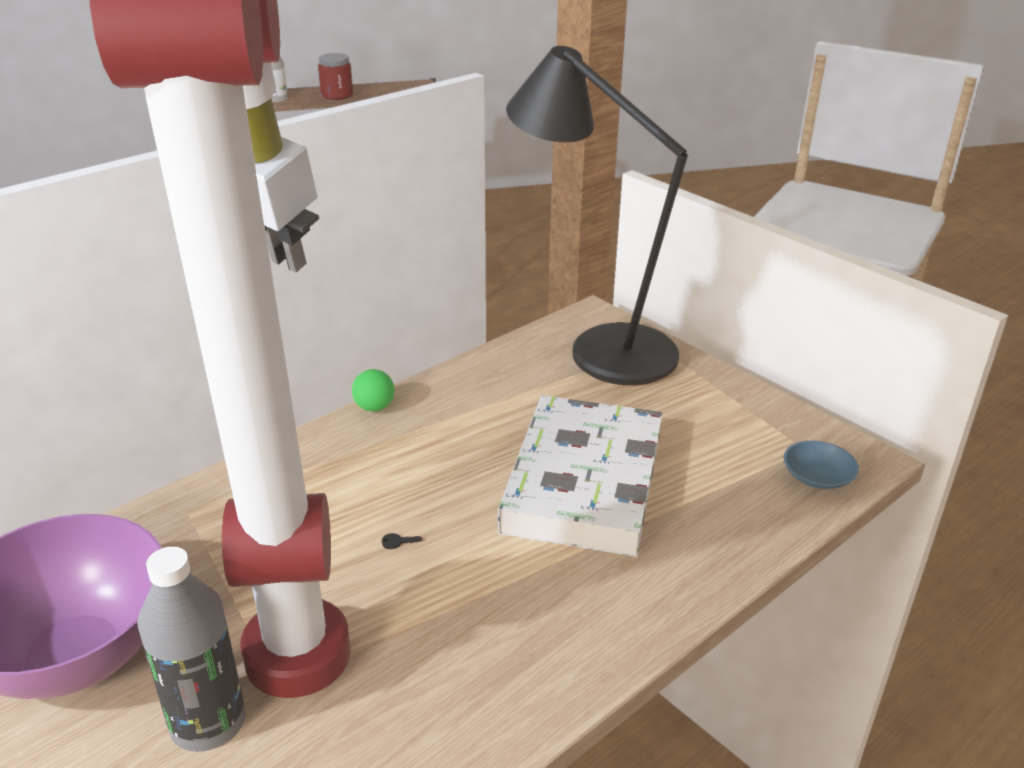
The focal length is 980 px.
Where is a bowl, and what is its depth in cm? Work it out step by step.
Pixel: (821, 464)
Endpoints: (783, 457), (858, 472)
Size in the image = √((858 − 783)² + (472 − 457)²) = 76 px
Actual size ≈ 8.5 cm
Distance = focal length × actual size / size in the image = 980 × 8.5 / 76 = 109.6 cm
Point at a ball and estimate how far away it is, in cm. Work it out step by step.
Pixel: (373, 390)
Endpoints: (352, 390), (394, 390)
Size in the image = 394 − 352 = 42 px
Actual size ≈ 5.2 cm
Distance = focal length × actual size / size in the image = 980 × 5.2 / 42 = 121.3 cm
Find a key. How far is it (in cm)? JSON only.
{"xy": [398, 540], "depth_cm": 104.6}
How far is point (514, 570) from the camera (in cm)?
101.5
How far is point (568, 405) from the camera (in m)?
1.202
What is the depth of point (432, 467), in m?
1.155
